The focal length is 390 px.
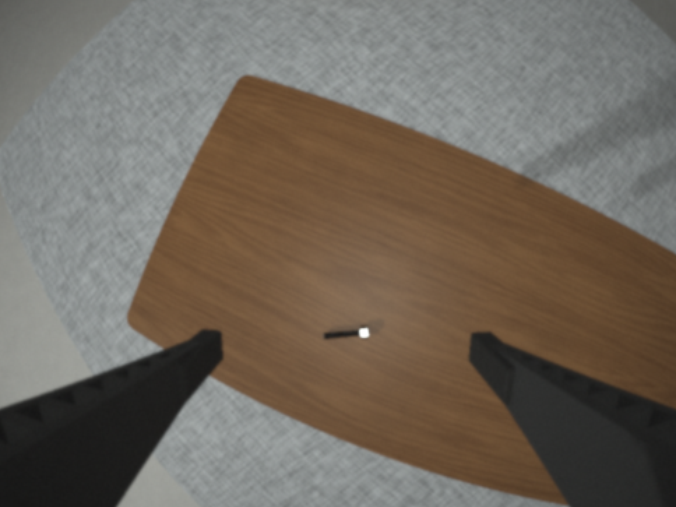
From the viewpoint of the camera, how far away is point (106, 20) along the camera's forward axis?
120.1cm

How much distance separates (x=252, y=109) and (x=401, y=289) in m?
0.171

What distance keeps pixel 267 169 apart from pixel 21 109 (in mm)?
1709

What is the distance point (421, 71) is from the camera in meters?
0.265

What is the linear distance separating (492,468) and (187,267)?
0.259 m

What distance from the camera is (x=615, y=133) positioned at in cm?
24.6

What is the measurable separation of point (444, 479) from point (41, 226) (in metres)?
0.392

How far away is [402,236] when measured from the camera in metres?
0.252

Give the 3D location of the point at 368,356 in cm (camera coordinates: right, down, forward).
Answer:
(1.9, 6.7, 24.5)

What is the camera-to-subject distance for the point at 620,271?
0.768ft

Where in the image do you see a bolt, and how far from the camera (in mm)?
[348, 334], 242 mm

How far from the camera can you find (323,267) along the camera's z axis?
0.834ft

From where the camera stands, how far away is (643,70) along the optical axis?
0.817ft

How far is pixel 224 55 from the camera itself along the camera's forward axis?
0.926 ft

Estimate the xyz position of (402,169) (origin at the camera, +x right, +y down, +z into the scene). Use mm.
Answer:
(44, -57, 257)
